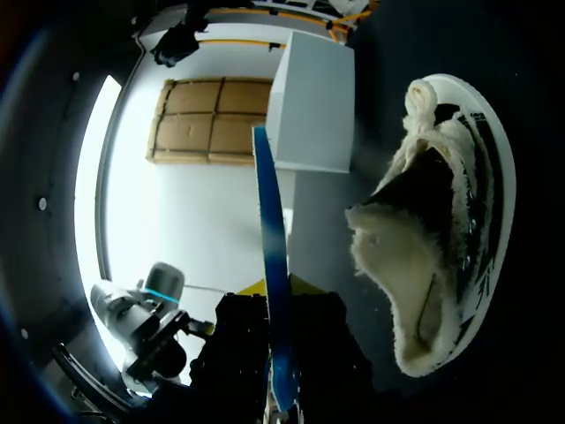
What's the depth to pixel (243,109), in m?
Maybe 1.355 metres.
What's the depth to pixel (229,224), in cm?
About 151.9 centimetres from the camera.
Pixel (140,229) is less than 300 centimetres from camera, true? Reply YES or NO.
YES
